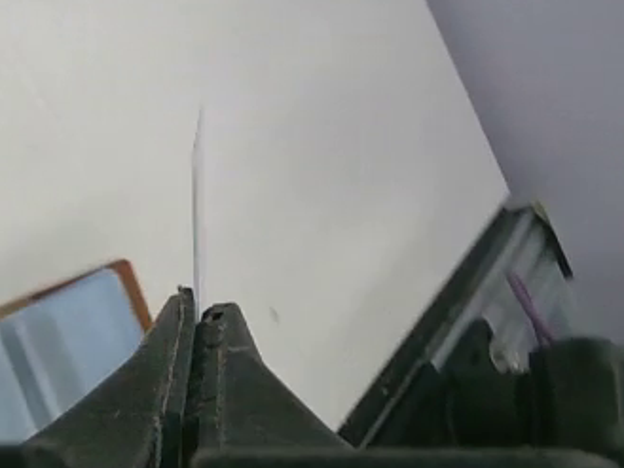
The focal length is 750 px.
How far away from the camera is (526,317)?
0.727 m

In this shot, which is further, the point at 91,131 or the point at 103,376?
the point at 91,131

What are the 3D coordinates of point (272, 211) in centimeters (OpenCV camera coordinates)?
(-2.6, -1.5, 47.4)

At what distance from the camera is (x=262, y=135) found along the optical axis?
0.485 m

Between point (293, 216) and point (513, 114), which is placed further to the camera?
point (513, 114)

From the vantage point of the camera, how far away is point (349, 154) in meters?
0.561

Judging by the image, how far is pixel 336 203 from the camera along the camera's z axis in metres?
0.531

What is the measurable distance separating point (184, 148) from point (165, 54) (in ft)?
0.192

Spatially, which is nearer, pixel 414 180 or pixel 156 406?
pixel 156 406

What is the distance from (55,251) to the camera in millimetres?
341

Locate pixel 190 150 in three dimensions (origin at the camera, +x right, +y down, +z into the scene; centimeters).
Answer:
(-7.1, -4.9, 42.8)

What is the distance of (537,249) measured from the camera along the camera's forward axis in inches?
30.90

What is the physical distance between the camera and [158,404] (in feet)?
0.295

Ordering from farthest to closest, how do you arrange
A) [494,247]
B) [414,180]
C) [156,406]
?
[494,247], [414,180], [156,406]

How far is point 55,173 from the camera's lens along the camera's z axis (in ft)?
1.153

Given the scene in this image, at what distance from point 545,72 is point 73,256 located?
0.534 metres

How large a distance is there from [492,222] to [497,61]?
0.523ft

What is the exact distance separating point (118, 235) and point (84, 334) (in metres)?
0.062

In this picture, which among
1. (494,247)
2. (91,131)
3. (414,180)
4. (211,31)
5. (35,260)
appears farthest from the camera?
(494,247)

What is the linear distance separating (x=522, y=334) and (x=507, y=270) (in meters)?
0.061

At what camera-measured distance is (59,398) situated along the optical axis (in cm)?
31.4

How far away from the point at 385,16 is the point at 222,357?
59.6cm

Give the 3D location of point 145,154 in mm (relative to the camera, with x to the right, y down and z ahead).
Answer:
(-92, -44, 400)
